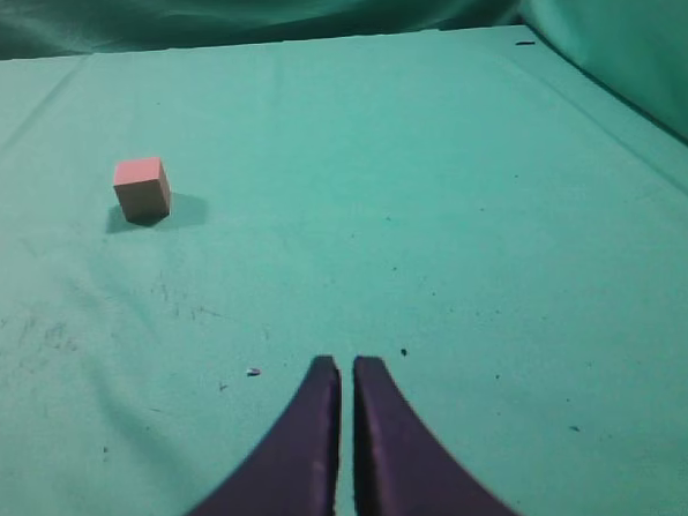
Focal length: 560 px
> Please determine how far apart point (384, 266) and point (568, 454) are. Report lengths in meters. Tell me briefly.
About 0.148 metres apart.
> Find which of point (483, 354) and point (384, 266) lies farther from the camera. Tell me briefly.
Point (384, 266), I'd say.
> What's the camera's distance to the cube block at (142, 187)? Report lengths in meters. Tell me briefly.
It's about 0.392 metres away.
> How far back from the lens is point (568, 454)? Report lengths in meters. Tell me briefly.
Close to 0.245 metres.
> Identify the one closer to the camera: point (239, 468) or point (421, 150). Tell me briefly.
Point (239, 468), I think.
